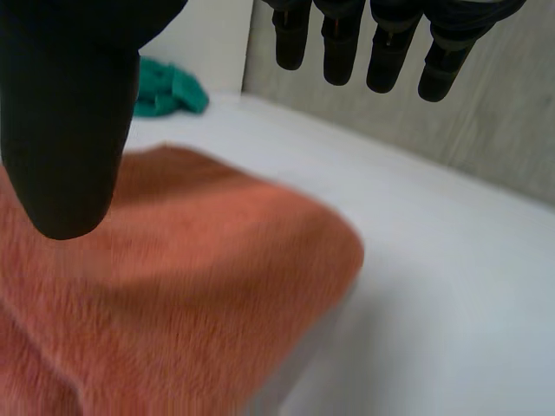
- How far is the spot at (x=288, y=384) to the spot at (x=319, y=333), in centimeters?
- That's roughly 4.2 cm.
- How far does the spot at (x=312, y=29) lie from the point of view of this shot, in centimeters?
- About 76.1 cm from the camera.
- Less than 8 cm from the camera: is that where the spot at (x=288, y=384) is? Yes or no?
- no
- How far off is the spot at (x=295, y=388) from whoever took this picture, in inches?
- 6.9 in or so.
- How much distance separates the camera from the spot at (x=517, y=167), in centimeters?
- It's roughly 55.4 cm from the lens.
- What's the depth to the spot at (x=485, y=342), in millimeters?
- Depth: 228 mm.
